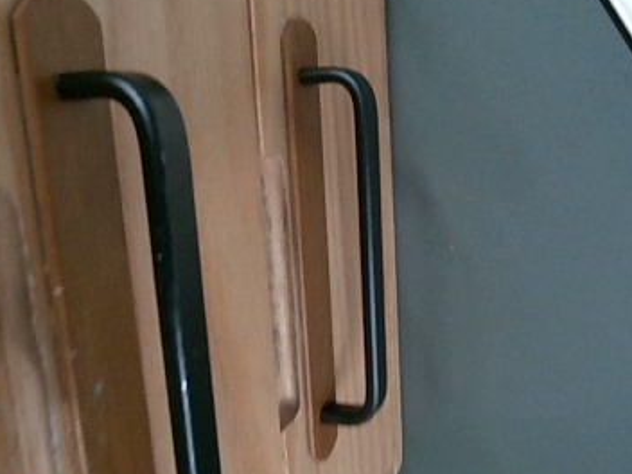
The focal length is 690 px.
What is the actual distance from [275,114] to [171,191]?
12.4 centimetres

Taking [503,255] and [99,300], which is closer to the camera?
[99,300]

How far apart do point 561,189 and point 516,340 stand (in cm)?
9.7

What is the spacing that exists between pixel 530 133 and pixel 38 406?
0.317 meters

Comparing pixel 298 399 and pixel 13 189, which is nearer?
pixel 13 189

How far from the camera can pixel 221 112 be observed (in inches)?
10.11

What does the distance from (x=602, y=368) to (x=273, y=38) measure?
10.83 inches

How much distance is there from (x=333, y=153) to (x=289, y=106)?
50 millimetres

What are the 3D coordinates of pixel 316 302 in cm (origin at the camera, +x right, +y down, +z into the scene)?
(0.0, 3.2, 33.4)

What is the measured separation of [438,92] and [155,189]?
0.277 meters

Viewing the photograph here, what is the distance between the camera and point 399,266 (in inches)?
17.79

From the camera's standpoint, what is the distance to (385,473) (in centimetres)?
43.8

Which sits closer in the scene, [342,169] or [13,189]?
[13,189]

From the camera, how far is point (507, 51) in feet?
1.313

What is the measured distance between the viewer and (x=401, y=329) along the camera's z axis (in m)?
0.460

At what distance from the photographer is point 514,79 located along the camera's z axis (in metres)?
0.401

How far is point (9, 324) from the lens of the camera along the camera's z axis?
170 mm

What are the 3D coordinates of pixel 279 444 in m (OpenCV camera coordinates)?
(-0.016, 0.091, 0.302)

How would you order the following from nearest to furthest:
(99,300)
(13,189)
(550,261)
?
(13,189)
(99,300)
(550,261)

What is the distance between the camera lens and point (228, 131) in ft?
0.856

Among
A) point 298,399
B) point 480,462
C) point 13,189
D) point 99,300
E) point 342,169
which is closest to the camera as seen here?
point 13,189

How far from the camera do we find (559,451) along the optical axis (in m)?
0.431

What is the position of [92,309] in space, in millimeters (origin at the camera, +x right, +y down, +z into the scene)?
(-63, 20, 192)
